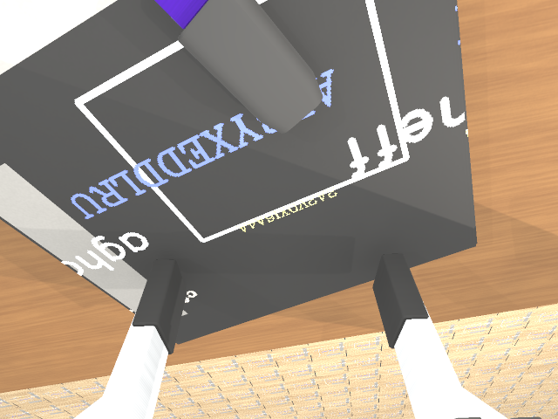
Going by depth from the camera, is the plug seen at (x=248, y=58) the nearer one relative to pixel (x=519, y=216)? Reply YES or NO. YES
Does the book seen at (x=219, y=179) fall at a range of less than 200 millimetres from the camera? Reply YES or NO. YES
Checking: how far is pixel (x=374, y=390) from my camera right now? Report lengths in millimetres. Close to 1862 millimetres.
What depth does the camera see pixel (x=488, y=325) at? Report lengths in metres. It's 1.474 metres away.
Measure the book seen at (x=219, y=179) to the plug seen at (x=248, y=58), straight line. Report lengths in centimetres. Just about 4.0 centimetres.
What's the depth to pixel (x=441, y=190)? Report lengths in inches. The depth is 4.4 inches.
